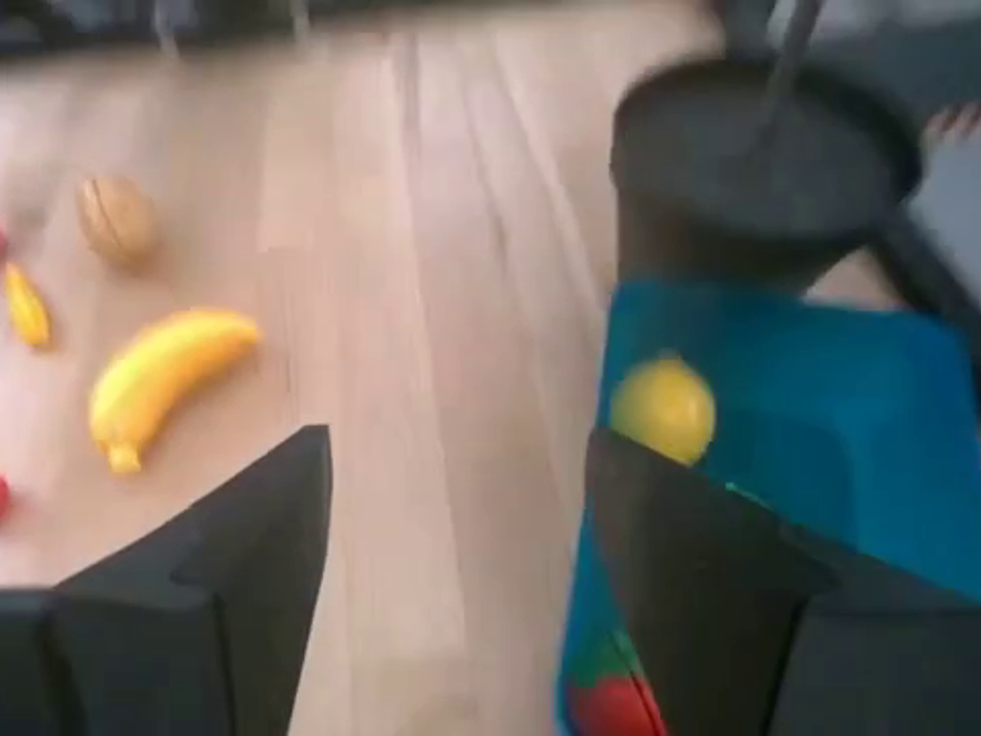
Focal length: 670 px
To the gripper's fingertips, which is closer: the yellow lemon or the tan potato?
the yellow lemon
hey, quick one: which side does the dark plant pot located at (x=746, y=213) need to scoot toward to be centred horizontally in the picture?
left
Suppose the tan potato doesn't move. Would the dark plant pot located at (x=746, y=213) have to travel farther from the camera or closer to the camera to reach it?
farther
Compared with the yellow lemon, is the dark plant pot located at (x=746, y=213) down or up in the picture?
up
